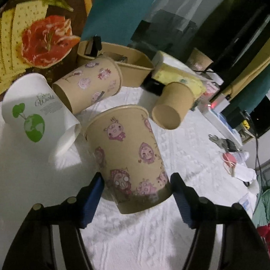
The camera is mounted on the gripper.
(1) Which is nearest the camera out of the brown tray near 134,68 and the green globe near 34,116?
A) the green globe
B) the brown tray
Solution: A)
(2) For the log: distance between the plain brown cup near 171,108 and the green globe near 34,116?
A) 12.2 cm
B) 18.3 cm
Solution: B)
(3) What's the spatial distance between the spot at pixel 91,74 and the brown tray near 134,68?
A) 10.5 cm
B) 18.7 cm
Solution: A)
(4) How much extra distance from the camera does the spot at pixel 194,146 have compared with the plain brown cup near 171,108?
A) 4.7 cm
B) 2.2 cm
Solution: A)
